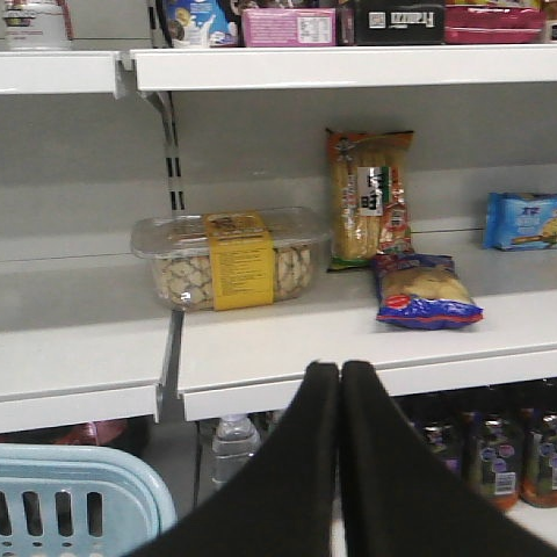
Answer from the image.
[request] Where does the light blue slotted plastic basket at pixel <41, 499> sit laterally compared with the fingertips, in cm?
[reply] 16.0 cm left
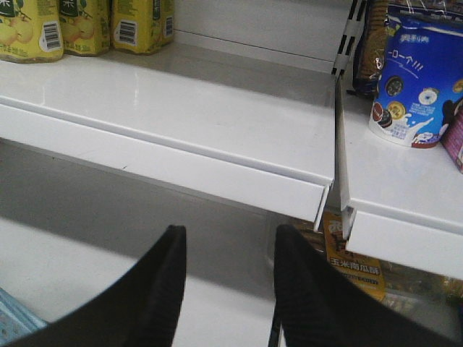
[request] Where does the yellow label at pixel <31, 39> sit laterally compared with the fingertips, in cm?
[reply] 20.3 cm left
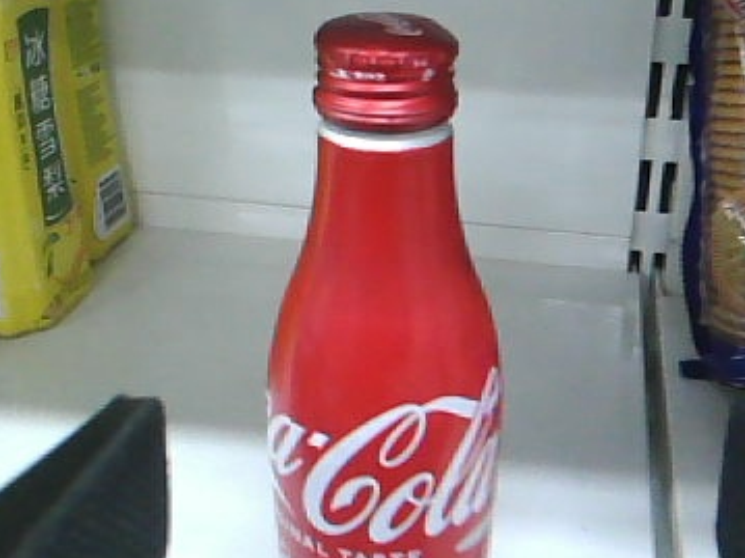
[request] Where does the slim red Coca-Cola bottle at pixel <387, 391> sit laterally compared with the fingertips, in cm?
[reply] 1.1 cm left
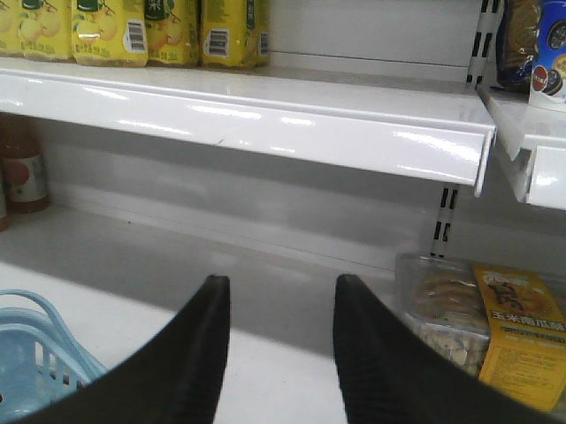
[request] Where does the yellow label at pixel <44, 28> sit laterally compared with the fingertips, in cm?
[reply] 22.1 cm left
